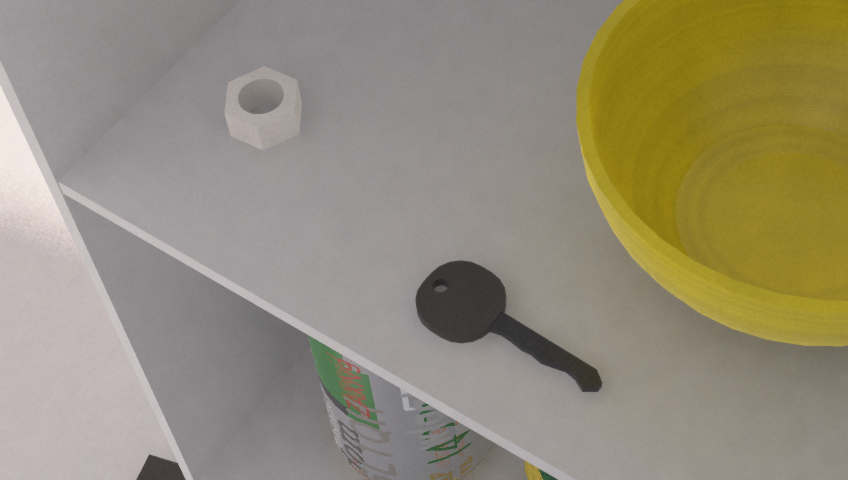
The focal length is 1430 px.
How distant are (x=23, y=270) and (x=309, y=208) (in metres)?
0.514

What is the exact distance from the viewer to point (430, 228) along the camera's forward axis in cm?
37.4

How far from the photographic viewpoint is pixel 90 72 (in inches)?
15.11

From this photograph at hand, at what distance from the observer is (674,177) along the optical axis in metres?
0.370

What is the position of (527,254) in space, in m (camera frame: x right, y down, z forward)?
(0.027, 0.004, 0.367)

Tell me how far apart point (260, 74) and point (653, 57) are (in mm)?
108

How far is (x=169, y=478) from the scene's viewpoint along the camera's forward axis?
0.744 meters

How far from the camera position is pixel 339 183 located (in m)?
0.385

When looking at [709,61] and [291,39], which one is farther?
[291,39]

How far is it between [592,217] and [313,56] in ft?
0.321

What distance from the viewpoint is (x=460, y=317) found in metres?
0.354

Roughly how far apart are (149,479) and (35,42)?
42.5 centimetres

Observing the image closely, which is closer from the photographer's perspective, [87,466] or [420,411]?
[420,411]

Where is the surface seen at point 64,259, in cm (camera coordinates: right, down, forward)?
(-21.4, 1.2, 85.3)

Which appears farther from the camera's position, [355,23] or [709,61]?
[355,23]

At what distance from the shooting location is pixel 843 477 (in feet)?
1.069

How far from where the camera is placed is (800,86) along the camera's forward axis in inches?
14.87
